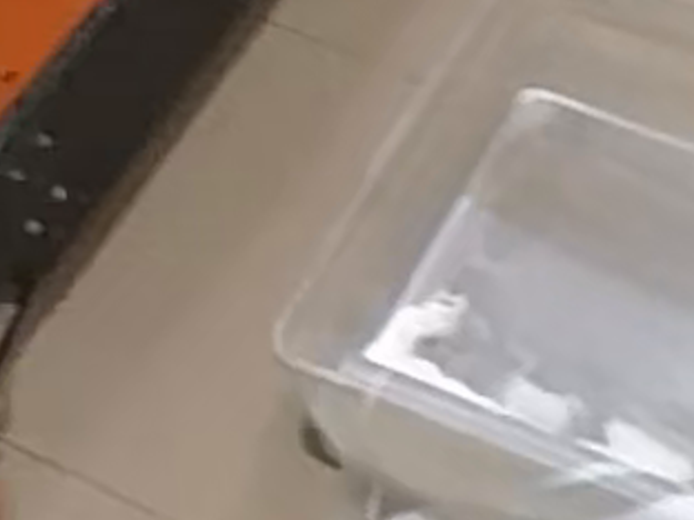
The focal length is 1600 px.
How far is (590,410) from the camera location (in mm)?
1630

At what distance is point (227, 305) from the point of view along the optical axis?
5.708ft

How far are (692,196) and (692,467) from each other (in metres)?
0.330

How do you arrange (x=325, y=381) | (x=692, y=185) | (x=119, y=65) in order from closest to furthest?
(x=325, y=381) → (x=119, y=65) → (x=692, y=185)

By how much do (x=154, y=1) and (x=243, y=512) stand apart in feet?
1.691

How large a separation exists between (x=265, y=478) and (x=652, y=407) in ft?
1.311

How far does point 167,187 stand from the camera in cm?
185.7

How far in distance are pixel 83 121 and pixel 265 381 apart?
315 millimetres

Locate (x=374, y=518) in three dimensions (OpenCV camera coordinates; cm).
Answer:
(2.7, 24.9, 153.8)

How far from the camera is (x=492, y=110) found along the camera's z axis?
1.812 meters

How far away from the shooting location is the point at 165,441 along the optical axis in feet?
5.334

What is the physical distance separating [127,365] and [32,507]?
0.194m

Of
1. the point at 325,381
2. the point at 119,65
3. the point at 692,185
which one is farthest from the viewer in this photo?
the point at 692,185

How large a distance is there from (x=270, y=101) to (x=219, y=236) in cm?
19.9

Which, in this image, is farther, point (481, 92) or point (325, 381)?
point (481, 92)

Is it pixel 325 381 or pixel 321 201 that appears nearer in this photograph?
pixel 325 381

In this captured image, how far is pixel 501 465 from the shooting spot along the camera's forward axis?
1.372m

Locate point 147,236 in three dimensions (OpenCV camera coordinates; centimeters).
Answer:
(-21.8, -2.5, 181.7)

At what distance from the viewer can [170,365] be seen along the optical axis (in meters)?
1.690

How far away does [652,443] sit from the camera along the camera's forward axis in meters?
1.605

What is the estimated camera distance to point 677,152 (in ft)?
5.855

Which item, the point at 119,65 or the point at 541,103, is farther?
the point at 541,103

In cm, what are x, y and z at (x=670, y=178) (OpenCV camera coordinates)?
(36.1, -9.1, 176.9)
